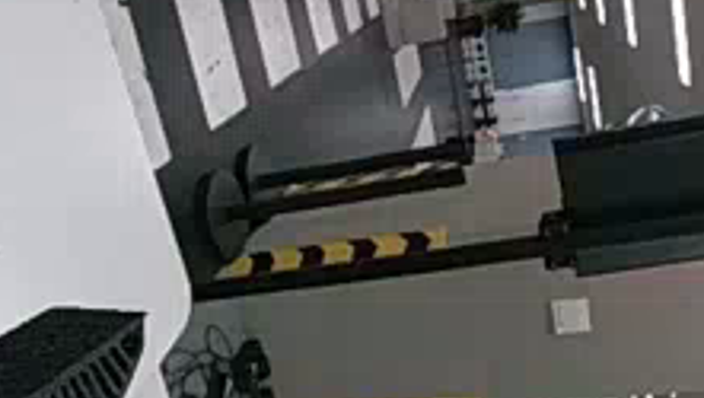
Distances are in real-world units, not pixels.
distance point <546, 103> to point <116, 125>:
14.493 m
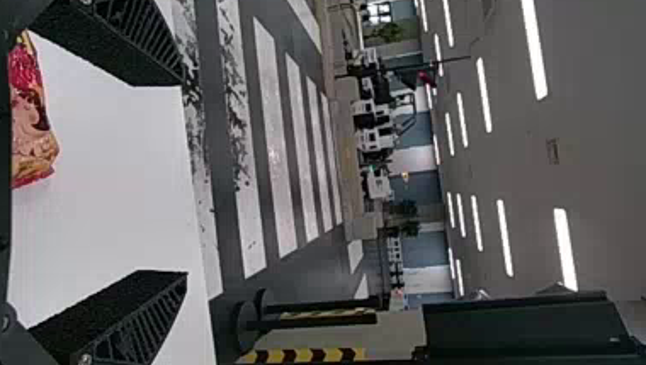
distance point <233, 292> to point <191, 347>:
1.817 m
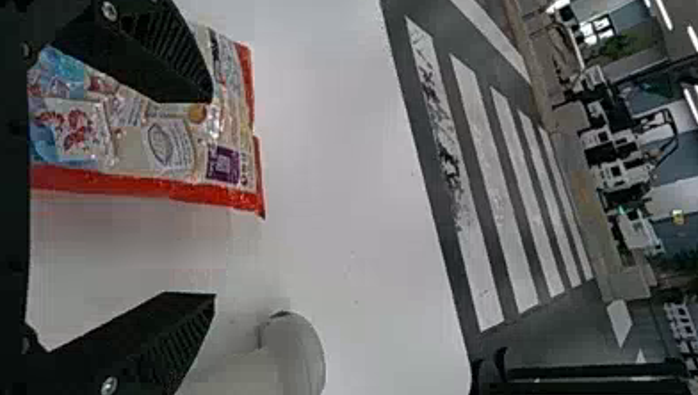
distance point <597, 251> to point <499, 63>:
3.183 m
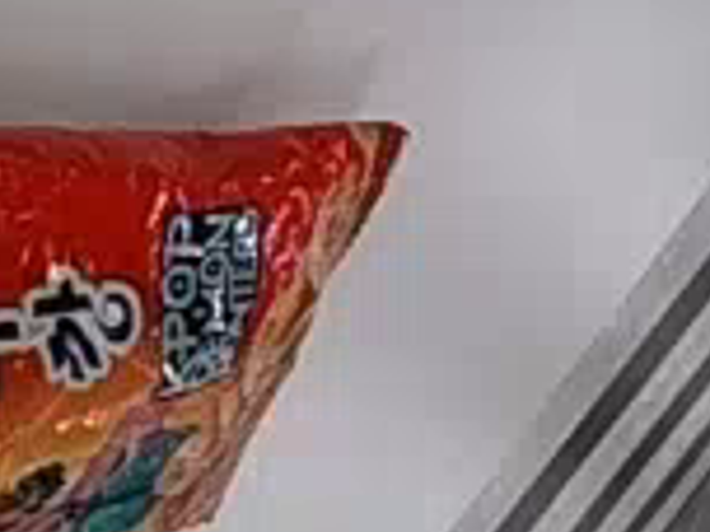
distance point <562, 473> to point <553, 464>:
0.176 m
